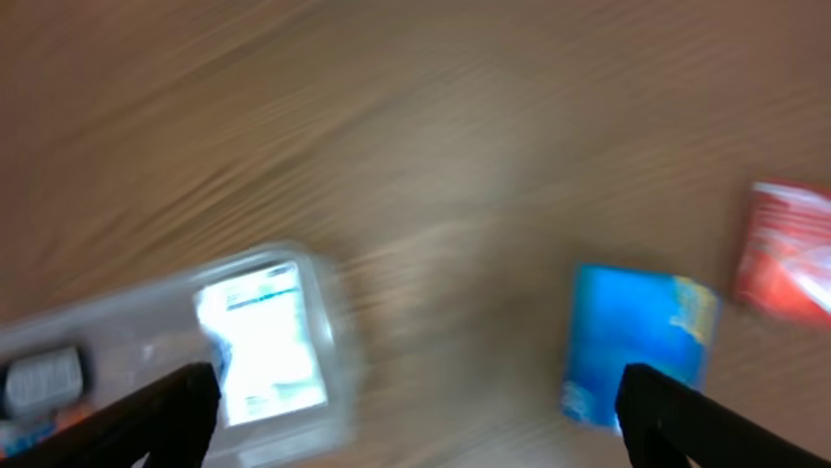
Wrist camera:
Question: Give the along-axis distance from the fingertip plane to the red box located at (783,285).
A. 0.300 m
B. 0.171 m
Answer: B. 0.171 m

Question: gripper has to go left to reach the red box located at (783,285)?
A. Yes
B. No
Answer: B. No

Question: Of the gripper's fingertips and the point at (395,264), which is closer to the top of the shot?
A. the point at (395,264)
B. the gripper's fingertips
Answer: A. the point at (395,264)

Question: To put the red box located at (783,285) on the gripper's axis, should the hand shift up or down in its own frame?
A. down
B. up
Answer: A. down

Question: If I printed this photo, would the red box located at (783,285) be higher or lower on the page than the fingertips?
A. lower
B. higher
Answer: B. higher

